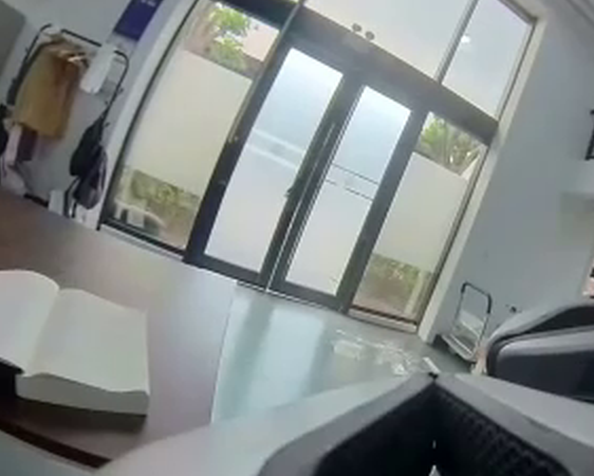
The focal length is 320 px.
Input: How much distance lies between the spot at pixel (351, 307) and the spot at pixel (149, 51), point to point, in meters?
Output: Around 3.163 meters.
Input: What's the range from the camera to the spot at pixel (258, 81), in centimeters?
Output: Around 307.3 centimeters.
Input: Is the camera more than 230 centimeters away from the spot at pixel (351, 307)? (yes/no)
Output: Yes.
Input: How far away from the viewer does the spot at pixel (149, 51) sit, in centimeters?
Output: Around 273.4 centimeters.
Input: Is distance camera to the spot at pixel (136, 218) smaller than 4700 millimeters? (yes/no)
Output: Yes.
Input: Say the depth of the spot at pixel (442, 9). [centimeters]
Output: Around 295.4 centimeters.
